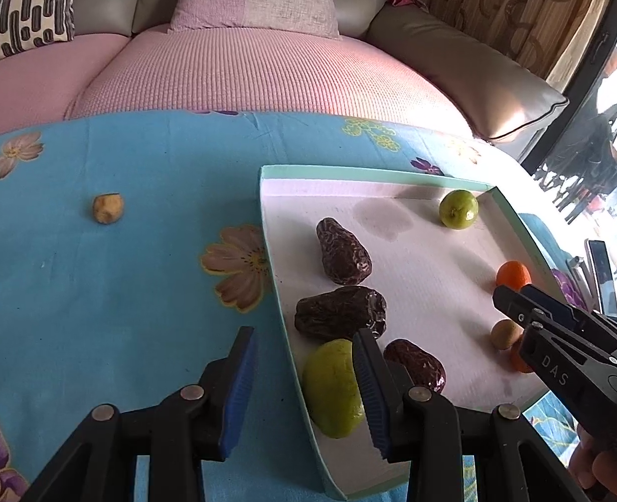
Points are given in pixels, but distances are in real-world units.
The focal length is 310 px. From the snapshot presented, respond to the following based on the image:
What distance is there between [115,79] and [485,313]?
1.827ft

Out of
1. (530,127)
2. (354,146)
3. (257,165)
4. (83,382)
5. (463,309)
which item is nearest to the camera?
(83,382)

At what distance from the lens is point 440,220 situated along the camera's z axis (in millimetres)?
295

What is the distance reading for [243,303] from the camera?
0.636 ft

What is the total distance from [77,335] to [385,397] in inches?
7.11

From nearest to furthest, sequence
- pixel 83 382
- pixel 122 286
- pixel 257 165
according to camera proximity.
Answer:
pixel 83 382, pixel 122 286, pixel 257 165

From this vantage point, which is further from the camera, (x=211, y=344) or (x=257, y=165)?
(x=257, y=165)

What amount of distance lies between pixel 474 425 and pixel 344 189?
0.231 m

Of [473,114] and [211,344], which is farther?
[473,114]

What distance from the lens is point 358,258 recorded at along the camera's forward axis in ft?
0.645

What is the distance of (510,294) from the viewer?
18.2 centimetres

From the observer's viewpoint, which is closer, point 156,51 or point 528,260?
point 528,260

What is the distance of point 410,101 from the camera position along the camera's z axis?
0.484 m

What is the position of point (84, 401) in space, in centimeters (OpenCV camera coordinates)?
(-12.8, 8.6, 12.5)

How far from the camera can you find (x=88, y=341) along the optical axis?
0.147 meters

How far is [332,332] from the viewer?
17.4cm

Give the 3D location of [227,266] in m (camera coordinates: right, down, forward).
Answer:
(-0.056, 0.011, 0.208)

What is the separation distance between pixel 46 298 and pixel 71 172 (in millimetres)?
130

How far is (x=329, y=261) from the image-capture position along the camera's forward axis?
202 mm

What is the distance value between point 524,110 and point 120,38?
1015 mm

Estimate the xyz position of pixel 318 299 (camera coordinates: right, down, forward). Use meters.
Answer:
(0.006, 0.029, 0.180)

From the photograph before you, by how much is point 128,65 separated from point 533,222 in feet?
2.214

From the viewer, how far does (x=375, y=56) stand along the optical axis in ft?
1.918
